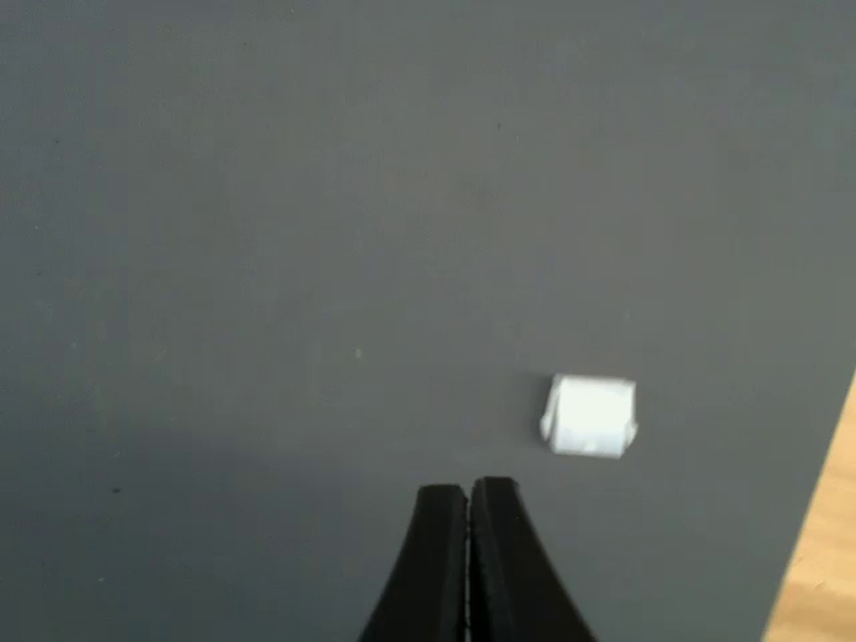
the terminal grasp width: 2.9 cm
